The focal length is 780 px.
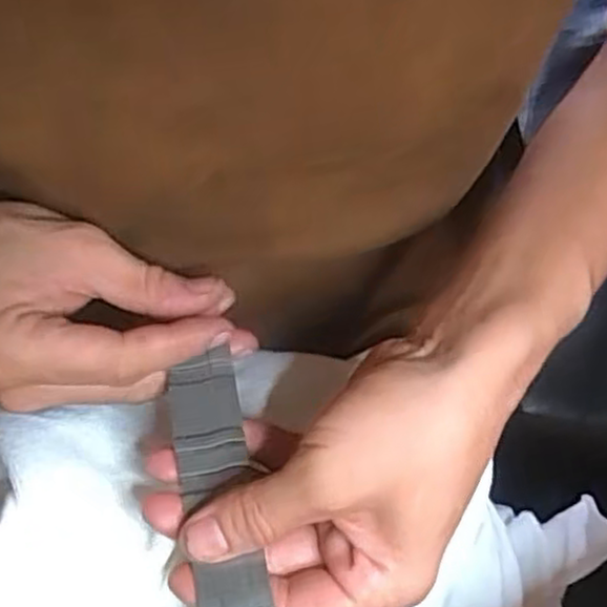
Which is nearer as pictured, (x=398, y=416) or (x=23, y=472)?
(x=398, y=416)

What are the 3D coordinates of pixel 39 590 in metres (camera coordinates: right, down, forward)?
(-0.096, 0.106, 0.289)

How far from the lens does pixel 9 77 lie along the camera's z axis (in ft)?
0.87

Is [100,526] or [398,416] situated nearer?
[398,416]

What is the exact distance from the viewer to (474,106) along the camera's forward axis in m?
0.32

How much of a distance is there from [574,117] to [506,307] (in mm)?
133

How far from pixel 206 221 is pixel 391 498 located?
0.482ft

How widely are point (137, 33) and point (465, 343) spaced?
151 mm

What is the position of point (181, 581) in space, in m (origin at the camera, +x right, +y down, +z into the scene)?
(-0.045, 0.103, 0.287)

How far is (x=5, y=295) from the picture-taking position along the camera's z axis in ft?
1.02

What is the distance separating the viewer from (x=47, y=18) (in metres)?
0.25

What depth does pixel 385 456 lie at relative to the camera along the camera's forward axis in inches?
10.23

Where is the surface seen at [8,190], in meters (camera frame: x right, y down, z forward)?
(-0.124, -0.047, 0.345)

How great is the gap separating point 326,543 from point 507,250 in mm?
134

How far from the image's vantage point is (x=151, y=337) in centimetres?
31.0

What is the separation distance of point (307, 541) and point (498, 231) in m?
0.14

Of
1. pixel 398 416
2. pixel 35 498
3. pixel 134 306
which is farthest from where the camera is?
pixel 134 306

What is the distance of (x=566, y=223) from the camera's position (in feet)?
1.01

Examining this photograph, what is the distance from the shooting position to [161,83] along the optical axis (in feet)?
0.90

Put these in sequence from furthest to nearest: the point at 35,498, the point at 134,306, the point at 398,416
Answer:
the point at 134,306 → the point at 35,498 → the point at 398,416

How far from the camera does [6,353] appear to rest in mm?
298

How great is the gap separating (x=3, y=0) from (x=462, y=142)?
0.18 metres
